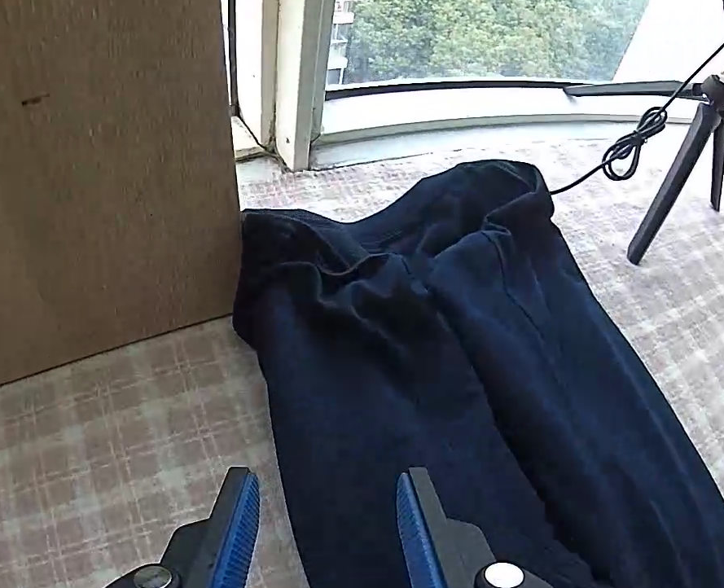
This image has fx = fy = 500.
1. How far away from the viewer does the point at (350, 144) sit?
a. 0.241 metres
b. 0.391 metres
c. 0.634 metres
b
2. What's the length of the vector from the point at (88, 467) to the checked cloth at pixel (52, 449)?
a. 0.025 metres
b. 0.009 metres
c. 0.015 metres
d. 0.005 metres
a
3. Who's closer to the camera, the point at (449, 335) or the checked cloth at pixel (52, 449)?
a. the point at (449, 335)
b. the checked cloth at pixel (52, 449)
b
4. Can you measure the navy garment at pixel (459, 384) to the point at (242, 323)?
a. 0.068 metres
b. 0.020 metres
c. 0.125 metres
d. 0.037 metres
c
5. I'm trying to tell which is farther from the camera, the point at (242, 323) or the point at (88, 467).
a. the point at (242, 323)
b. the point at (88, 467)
a
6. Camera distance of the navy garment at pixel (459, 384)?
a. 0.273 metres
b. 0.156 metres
a
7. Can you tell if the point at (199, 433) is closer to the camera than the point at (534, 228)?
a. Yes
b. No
a
